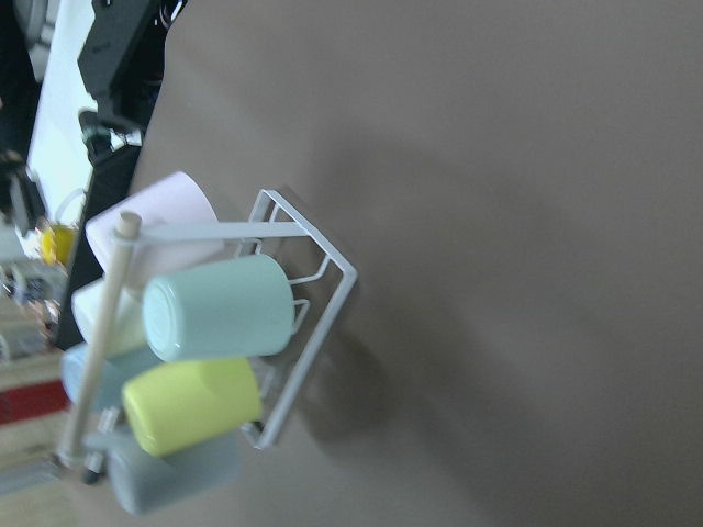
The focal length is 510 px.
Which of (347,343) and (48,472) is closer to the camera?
(347,343)

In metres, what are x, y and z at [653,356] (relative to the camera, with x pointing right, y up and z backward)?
(0.168, -0.050, -0.284)

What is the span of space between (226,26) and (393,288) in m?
0.337

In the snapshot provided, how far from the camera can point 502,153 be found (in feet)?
1.102

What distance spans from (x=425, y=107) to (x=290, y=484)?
1.219 ft

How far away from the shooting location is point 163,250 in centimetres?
38.4

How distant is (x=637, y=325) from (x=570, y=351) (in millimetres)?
42

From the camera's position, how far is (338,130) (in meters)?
0.432

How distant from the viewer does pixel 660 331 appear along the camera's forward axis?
281mm

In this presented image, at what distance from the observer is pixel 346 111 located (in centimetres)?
42.5

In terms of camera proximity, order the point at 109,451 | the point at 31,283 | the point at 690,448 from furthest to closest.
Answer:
the point at 31,283
the point at 109,451
the point at 690,448

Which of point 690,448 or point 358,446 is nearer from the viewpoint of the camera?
point 690,448

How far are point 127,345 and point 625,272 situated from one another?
0.361 metres

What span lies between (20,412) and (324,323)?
2.354ft

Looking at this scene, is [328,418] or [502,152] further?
[328,418]

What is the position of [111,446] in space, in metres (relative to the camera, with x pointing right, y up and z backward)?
(-0.192, -0.143, -0.406)

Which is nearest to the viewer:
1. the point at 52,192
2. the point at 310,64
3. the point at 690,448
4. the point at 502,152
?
the point at 690,448

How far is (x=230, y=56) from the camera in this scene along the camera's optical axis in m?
0.527

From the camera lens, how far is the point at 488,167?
1.127ft

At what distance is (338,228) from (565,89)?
0.205 meters

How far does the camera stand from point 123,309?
39.7 centimetres

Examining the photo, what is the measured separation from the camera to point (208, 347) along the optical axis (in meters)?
0.329

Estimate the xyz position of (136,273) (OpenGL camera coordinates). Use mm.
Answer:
(-161, -5, -382)
